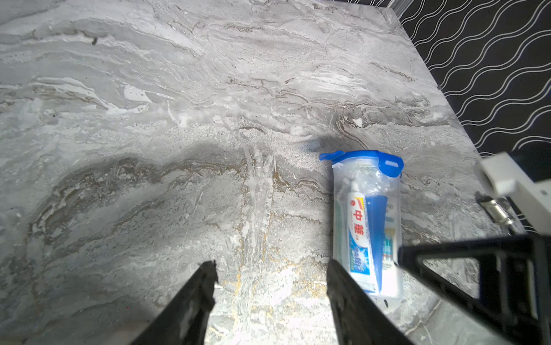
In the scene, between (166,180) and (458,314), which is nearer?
(166,180)

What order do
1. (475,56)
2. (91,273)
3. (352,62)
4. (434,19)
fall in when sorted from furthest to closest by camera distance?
(434,19)
(475,56)
(352,62)
(91,273)

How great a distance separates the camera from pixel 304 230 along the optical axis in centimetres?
25.7

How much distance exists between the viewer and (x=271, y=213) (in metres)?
0.252

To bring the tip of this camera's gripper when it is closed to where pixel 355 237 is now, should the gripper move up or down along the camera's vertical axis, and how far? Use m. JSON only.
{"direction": "down", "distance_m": 0.025}

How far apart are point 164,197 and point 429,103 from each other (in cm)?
56.0

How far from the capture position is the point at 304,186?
0.279 meters

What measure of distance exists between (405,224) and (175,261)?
33.2 cm

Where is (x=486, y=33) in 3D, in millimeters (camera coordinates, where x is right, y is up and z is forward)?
(478, 268, 425)

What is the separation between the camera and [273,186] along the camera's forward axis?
265 mm

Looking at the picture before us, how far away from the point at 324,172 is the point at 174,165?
0.209m

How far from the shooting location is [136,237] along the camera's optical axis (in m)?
0.203

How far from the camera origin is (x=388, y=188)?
0.705ft

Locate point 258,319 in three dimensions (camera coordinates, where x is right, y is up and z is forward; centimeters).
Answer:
(-1.4, -15.9, 20.9)

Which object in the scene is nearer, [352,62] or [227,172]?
[227,172]

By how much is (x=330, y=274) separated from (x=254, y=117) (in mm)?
241

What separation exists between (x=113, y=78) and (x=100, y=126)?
0.068m

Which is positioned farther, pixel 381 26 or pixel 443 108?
pixel 381 26

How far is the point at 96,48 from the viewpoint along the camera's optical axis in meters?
0.260

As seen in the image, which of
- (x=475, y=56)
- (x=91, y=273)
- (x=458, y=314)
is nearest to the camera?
(x=91, y=273)

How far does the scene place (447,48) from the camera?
490 mm

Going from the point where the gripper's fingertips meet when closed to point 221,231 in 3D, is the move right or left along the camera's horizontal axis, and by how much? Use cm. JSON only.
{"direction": "left", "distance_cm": 5.9}

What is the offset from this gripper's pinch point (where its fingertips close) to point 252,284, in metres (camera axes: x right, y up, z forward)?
(-0.022, -0.078, 0.123)

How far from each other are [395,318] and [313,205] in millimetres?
171

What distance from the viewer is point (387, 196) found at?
21.3 centimetres

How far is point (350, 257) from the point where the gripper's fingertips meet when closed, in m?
0.147

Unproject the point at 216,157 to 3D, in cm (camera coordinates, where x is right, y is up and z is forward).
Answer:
(-7.3, 0.8, 25.7)
